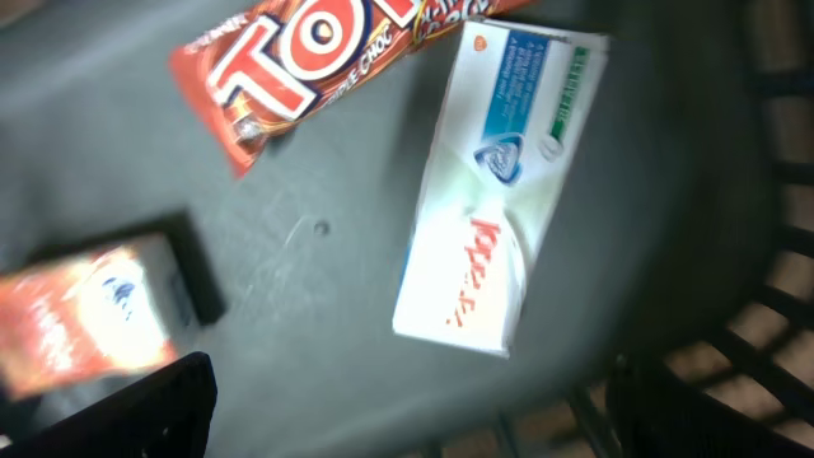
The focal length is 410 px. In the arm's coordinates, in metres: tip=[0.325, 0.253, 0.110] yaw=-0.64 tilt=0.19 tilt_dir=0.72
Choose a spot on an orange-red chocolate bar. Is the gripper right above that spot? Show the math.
Orange-red chocolate bar: pixel (293, 64)
Where the gripper would land: (401, 266)
Offset right in the image: about -0.036 m
Offset up in the image: about 0.073 m
Image right, in the arm's axes = (cos(yaw), sin(yaw)) = (cos(-0.64), sin(-0.64)) = (0.802, -0.597)
Image up, in the arm's axes = (-sin(yaw), cos(yaw)) = (0.597, 0.802)
Move = offset right * image right + offset up * image up = -0.036 * (0.802, -0.597) + 0.073 * (0.597, 0.802) = (0.015, 0.080) m
New position = tip + move = (0.325, 0.253) + (0.015, 0.080) = (0.340, 0.333) m
Length of the move = sqrt(0.015^2 + 0.080^2) = 0.081 m
Lined up (within 0.02 m)? 0.081 >= 0.02, so no
